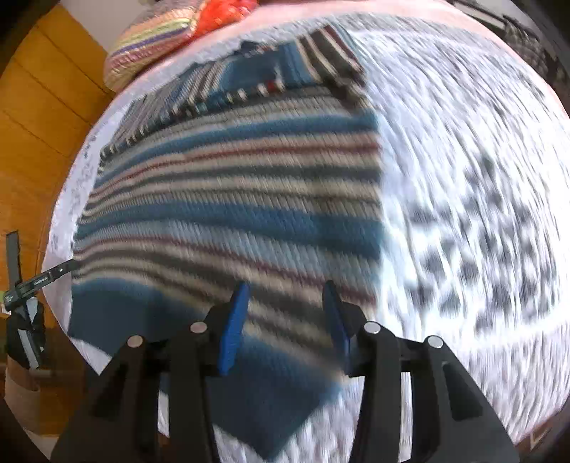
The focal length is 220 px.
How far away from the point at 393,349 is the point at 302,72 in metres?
0.28

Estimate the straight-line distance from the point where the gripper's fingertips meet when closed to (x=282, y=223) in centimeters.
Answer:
6.2

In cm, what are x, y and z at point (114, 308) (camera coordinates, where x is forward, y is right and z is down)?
(20.3, -22.1, 9.7)

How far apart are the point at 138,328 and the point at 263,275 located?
16.6cm

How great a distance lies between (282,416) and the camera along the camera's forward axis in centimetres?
12.5

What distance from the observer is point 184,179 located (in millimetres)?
223

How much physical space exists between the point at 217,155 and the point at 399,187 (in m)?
0.18

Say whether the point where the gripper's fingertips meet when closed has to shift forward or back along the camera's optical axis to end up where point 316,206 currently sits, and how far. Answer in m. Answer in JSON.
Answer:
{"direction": "forward", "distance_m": 0.039}

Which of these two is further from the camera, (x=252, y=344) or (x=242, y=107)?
(x=242, y=107)

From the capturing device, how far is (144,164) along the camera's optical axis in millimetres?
263

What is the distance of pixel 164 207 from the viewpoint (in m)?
0.22

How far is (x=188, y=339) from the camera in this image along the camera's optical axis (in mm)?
67

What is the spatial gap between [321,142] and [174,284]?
0.19 meters

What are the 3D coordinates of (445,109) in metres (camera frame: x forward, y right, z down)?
(0.167, 0.180, -0.141)

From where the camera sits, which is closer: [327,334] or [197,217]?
[327,334]

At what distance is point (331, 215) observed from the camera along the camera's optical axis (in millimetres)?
162

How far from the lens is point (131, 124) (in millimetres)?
324

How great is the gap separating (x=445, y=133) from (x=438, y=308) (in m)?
0.17

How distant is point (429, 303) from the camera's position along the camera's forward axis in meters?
0.13

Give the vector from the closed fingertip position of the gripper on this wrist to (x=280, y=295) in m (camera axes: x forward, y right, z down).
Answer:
(0.026, -0.006, 0.009)

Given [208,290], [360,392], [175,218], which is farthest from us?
[175,218]

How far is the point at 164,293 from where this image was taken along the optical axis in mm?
186

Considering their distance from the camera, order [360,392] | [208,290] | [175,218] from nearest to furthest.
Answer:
[360,392] < [208,290] < [175,218]

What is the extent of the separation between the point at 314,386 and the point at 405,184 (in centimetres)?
17.4

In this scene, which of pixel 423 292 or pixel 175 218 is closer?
pixel 423 292

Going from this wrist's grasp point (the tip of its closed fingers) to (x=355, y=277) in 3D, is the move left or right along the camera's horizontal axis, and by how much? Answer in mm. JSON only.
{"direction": "right", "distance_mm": 46}

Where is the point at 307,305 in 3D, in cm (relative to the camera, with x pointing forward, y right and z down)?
(14.8, 1.5, 5.1)
